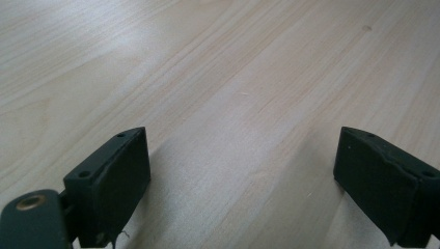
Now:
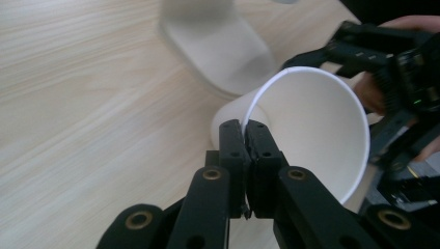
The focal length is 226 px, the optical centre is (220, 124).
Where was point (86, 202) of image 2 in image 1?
[236, 107]
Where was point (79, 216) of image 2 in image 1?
[233, 121]
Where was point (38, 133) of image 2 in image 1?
[166, 50]
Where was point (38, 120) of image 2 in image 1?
[162, 40]
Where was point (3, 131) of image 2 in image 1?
[135, 53]
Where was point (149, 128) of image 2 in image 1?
[278, 28]
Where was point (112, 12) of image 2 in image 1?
out of view
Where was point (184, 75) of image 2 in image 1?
out of view
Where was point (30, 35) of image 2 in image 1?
out of view
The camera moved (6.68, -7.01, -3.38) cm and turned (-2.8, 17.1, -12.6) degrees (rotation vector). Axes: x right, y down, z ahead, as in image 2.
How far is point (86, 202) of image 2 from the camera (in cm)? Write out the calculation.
In image 1: (236, 107)
Lens distortion: small
Without the rotation = (236, 107) rotated by (2.8, -17.1, 12.6) degrees = (173, 92)
Shift in y = 92 - 202 = -110 px
Pixels from centre = 92 - 124 = -32 px
Depth = (focal length * move down - pixels from centre * move ahead) / shift = (226 * (-7.01) - (-32) * (-3.38)) / (-110) = (-1584.26 - 108.16) / (-110) = -1692.42 / (-110) = 15.4 cm
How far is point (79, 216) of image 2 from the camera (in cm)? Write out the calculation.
In image 1: (233, 121)
Lens distortion: small
Without the rotation = (233, 121) rotated by (2.8, -17.1, 12.6) degrees = (167, 105)
Shift in y = 105 - 216 = -111 px
Pixels from centre = 105 - 124 = -19 px
Depth = (focal length * move down - pixels from centre * move ahead) / shift = (226 * (-7.01) - (-19) * (-3.38)) / (-111) = (-1584.26 - 64.22) / (-111) = -1648.48 / (-111) = 14.9 cm
